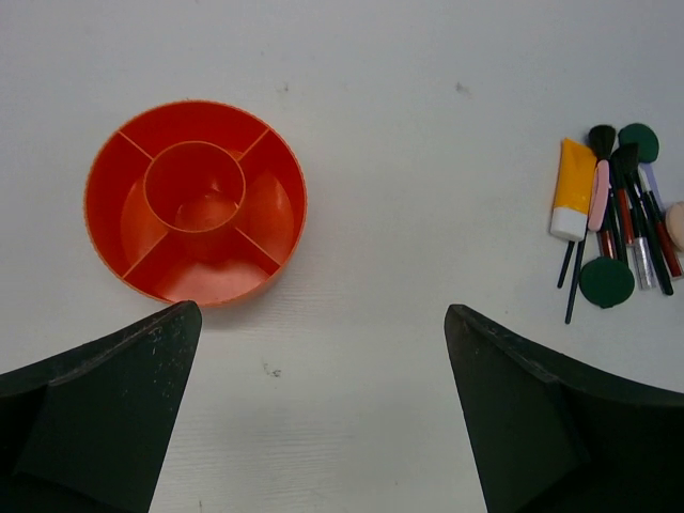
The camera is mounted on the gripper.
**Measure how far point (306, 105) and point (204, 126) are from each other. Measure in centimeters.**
Roughly 13.4 cm

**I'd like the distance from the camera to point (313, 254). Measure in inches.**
Roughly 15.2 in

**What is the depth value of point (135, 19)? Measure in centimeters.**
Roughly 39.7 cm

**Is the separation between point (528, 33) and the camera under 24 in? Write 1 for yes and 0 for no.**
1

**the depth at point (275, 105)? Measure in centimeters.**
Roughly 40.8 cm

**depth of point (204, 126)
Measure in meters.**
Roughly 0.313 m

